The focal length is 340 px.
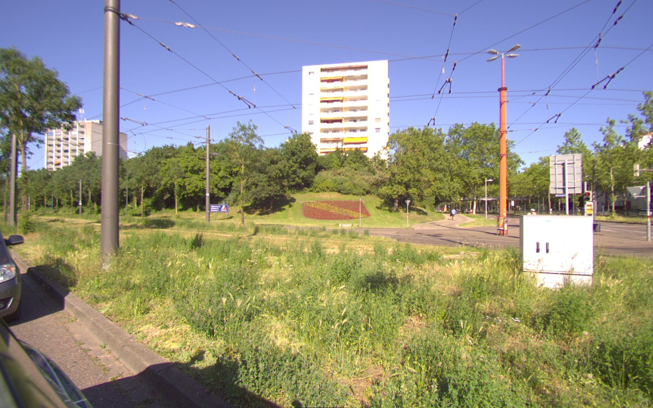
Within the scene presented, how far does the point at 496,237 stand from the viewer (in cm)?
2266

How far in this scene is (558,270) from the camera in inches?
252

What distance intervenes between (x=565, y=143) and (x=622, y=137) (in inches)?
430

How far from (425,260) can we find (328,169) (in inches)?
2009

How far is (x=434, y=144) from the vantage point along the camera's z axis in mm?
76774

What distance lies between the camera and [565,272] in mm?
6375

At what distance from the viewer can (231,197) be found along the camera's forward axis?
54948 millimetres

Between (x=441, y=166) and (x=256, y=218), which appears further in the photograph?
(x=441, y=166)

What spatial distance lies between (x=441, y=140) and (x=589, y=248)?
7116 cm

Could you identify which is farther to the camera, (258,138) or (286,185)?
(286,185)

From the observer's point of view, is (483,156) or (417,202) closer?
(417,202)

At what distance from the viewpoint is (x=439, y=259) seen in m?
9.52

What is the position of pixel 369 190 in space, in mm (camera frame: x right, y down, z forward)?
(7641, -1844, 53638)

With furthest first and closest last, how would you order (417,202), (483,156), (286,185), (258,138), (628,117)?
(483,156) → (286,185) → (417,202) → (628,117) → (258,138)

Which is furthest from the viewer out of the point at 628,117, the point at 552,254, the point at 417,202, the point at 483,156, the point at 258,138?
the point at 483,156

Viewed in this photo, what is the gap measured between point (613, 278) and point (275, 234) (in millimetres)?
14727

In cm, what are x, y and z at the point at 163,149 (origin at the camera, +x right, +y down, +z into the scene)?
(-2917, -968, 6269)

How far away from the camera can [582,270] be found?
250 inches

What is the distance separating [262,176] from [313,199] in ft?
35.5

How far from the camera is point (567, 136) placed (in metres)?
54.4

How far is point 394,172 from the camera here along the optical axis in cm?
4377

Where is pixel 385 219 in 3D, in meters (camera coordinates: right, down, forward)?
(8.47, 2.12, 44.54)

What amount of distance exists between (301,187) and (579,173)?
36076 mm
